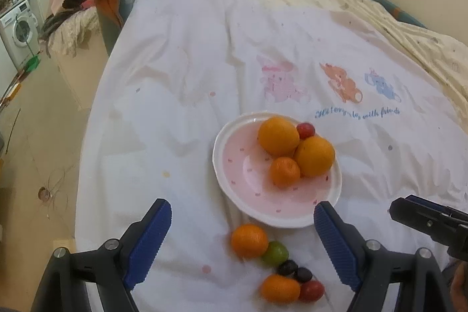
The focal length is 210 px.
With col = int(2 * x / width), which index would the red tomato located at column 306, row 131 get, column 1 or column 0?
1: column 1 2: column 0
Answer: 1
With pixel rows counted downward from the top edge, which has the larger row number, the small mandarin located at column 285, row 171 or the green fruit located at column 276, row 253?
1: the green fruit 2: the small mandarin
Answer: 1
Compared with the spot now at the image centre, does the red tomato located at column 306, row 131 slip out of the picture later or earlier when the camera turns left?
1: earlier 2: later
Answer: 1
